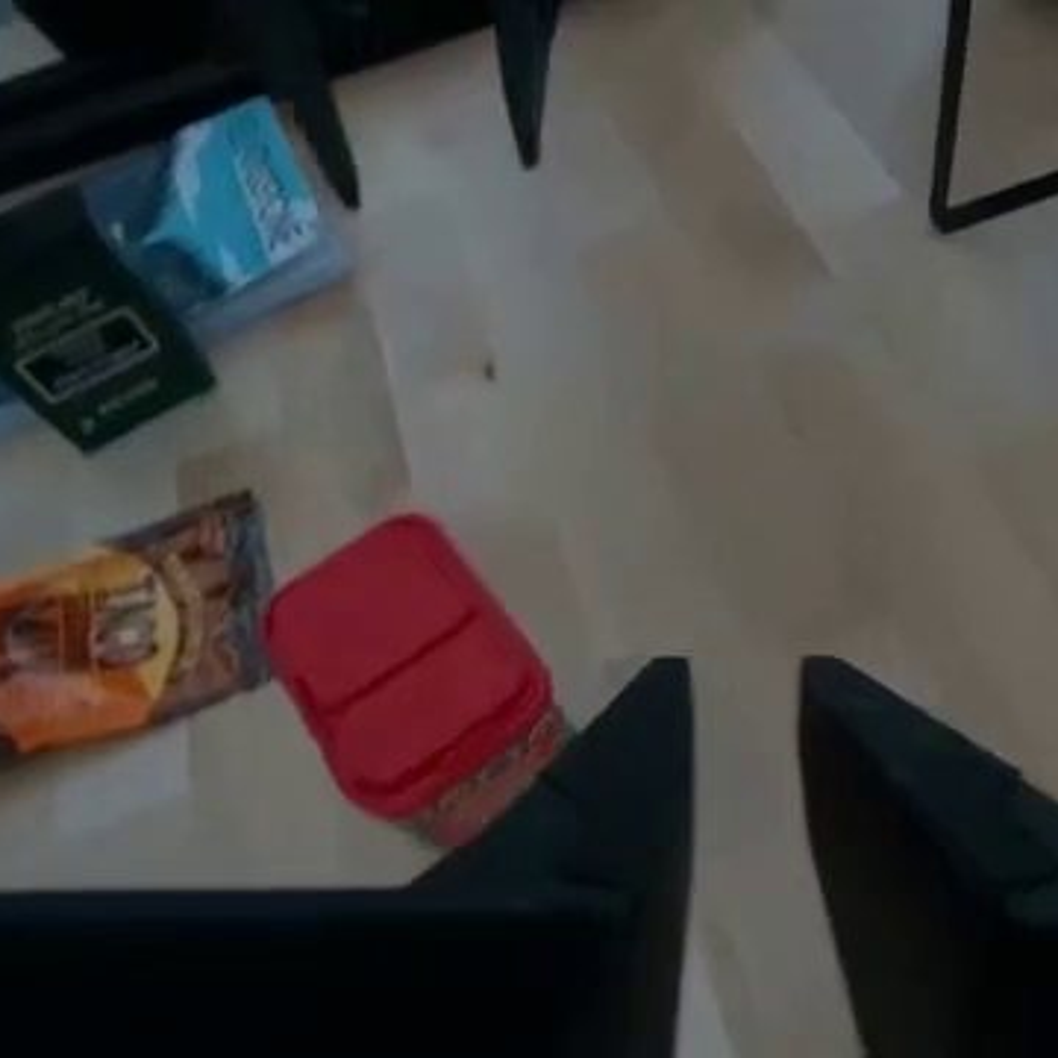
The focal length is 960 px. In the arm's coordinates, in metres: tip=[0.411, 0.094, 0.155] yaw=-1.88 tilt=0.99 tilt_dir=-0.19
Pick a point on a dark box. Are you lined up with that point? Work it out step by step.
Dark box: at (74, 333)
Spot straight below the gripper: (809, 971)
Offset right in the image: about -0.237 m
Offset up in the image: about 0.205 m
Image right, in the arm's axes = (cos(yaw), sin(yaw)) = (cos(-1.88), sin(-1.88)) = (-0.304, -0.953)
Image up, in the arm's axes = (-sin(yaw), cos(yaw)) = (0.953, -0.304)
Move = offset right * image right + offset up * image up = -0.237 * (-0.304, -0.953) + 0.205 * (0.953, -0.304) = (0.267, 0.164) m
Target = tip + move = (0.411, 0.094) + (0.267, 0.164) = (0.678, 0.258) m
Length of the move = sqrt(0.267^2 + 0.164^2) = 0.313 m
Lined up (within 0.02 m)? 0.313 >= 0.02, so no
